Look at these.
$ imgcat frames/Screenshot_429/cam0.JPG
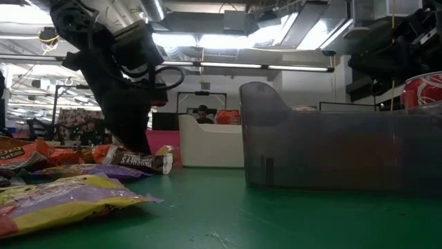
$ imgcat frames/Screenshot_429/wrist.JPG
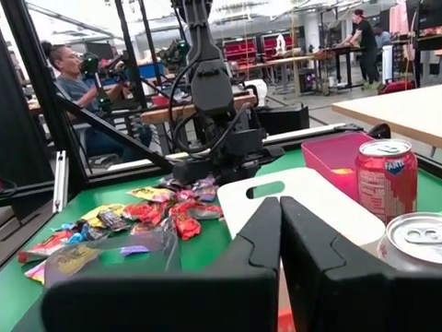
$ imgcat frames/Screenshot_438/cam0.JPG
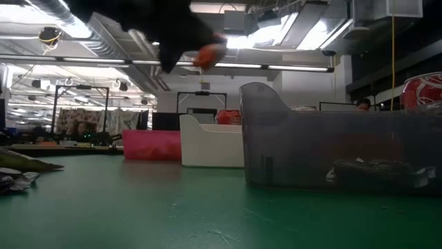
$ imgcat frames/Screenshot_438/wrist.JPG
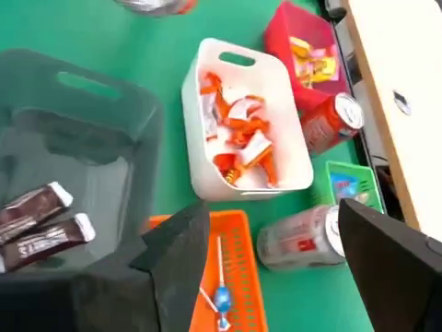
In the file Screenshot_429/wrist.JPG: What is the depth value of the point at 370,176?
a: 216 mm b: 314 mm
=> b
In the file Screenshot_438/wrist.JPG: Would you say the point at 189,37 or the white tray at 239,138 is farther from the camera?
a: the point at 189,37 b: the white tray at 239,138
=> a
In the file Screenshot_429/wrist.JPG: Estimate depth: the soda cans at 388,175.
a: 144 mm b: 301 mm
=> b
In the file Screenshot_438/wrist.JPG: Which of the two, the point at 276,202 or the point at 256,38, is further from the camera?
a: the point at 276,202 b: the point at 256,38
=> b
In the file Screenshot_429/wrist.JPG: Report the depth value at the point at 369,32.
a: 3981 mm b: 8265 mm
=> a
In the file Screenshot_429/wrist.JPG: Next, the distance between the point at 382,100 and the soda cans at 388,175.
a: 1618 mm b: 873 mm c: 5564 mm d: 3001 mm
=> b
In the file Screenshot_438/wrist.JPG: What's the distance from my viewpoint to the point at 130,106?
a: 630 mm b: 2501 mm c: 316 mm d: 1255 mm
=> c
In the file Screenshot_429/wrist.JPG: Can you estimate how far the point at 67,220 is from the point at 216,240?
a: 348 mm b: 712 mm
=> a
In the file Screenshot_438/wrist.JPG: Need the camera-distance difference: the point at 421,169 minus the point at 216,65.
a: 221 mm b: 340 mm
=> a
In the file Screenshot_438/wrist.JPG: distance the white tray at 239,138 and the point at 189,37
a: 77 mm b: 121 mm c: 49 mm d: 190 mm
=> d
